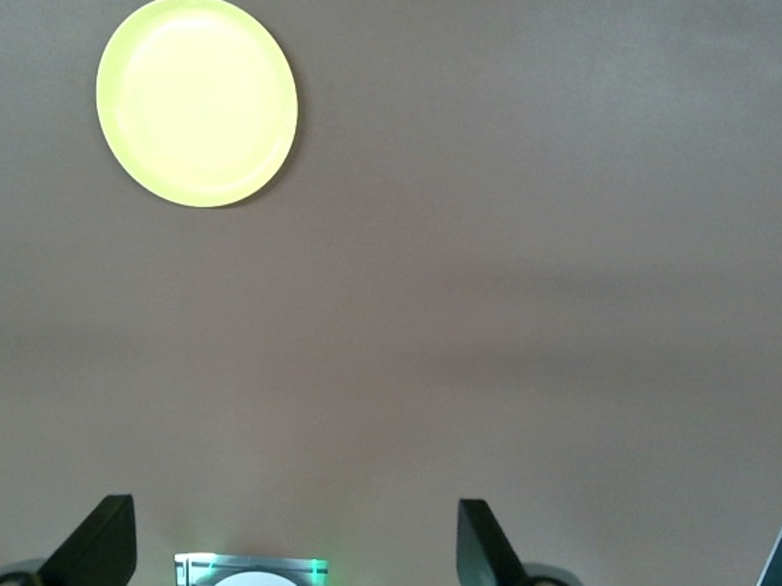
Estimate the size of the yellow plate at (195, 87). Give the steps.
True size ≈ 18.8 cm
Edge pixels: (120, 25), (271, 175)
Size in the image = √((271 − 120)² + (175 − 25)²) = 213 px
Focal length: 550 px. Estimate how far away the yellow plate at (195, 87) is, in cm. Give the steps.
Depth = focal length × true size / size in the image = 550 × 18.8 / 213 = 48.5 cm
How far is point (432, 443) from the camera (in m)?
0.644
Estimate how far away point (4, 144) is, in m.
0.532
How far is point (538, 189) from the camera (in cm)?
55.1
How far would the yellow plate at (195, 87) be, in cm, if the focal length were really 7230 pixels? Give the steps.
Depth = focal length × true size / size in the image = 7230 × 18.8 / 213 = 638.1 cm
